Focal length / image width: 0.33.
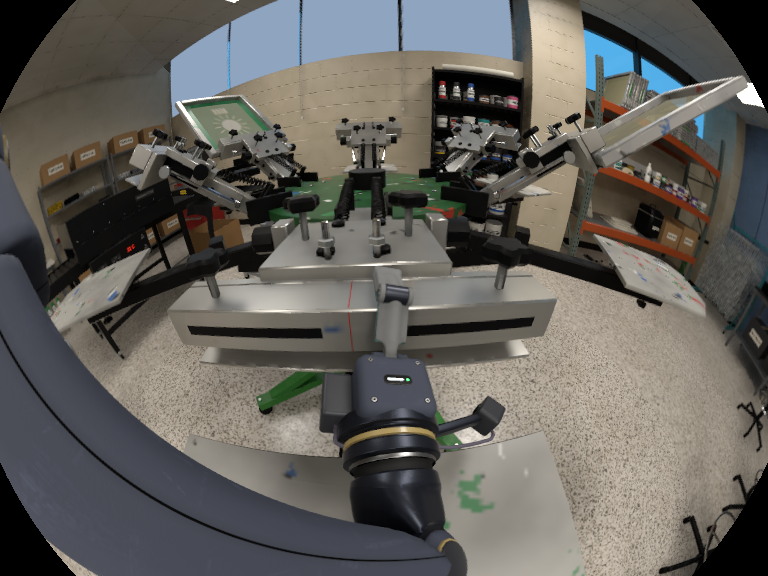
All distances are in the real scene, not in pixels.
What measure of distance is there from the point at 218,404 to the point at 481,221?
2954 mm

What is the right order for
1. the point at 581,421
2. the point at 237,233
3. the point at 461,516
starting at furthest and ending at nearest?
the point at 237,233 → the point at 581,421 → the point at 461,516

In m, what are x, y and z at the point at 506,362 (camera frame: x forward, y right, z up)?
(1.417, 0.766, -0.466)

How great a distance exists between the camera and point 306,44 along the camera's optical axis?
2031 millimetres

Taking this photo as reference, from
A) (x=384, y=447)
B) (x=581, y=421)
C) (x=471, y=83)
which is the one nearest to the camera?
(x=384, y=447)

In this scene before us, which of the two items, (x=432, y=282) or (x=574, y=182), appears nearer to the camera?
(x=432, y=282)

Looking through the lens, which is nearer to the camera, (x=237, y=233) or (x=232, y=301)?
(x=232, y=301)

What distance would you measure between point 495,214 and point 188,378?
3165 mm

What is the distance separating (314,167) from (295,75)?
1.326m

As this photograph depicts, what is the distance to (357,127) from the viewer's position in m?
1.215

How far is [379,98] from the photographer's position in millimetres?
2339

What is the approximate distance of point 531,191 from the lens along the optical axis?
129.7 centimetres

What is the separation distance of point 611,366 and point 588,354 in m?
0.223

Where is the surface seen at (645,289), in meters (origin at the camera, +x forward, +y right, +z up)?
(0.424, 0.704, -0.004)

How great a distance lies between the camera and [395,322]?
18.4 centimetres

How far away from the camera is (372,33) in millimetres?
1880

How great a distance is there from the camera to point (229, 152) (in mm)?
940

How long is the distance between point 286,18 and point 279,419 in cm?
433.1

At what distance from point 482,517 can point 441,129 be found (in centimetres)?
271.8

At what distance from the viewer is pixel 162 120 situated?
2589 millimetres

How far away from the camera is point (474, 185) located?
2.533 feet

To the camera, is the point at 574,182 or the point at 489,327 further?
the point at 574,182

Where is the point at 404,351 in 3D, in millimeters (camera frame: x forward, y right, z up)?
(275, 23, -70)
